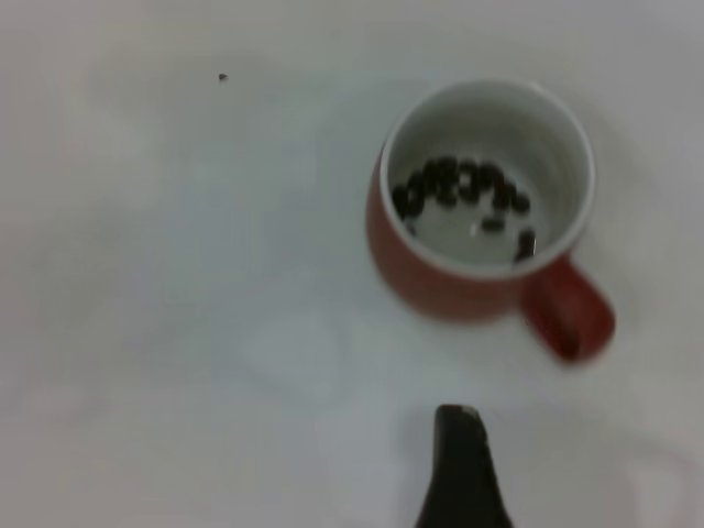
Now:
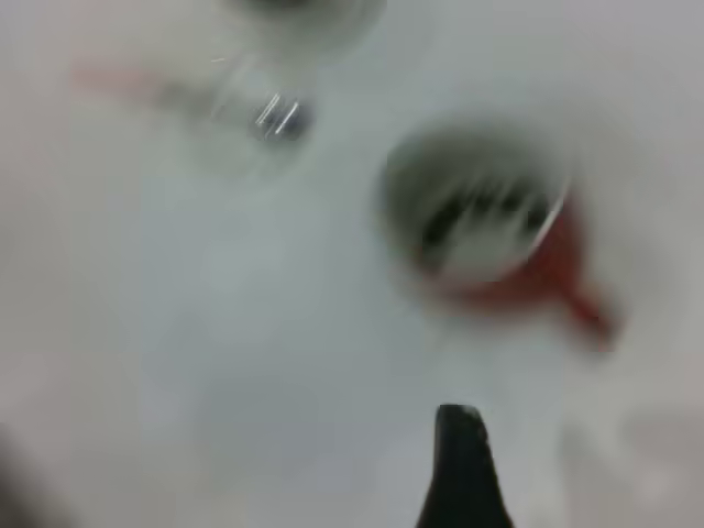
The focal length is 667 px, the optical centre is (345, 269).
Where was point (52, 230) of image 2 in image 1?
out of view
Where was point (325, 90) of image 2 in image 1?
out of view
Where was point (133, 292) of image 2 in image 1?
out of view
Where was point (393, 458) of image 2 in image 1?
[155, 143]
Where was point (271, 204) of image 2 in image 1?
out of view
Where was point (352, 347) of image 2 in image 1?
[134, 34]
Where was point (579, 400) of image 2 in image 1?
[335, 114]
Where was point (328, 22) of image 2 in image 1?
out of view
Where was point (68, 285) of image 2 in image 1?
out of view
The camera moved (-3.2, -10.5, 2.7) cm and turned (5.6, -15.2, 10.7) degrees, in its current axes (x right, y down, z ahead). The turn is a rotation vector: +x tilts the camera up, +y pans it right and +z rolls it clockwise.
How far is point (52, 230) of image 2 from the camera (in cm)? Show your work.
Same point in image 1: out of view, so can't triangulate
Depth by eye ≈ 39.9 cm
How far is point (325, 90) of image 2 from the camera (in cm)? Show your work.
Same point in image 1: out of view, so can't triangulate
Depth by eye ≈ 36.3 cm
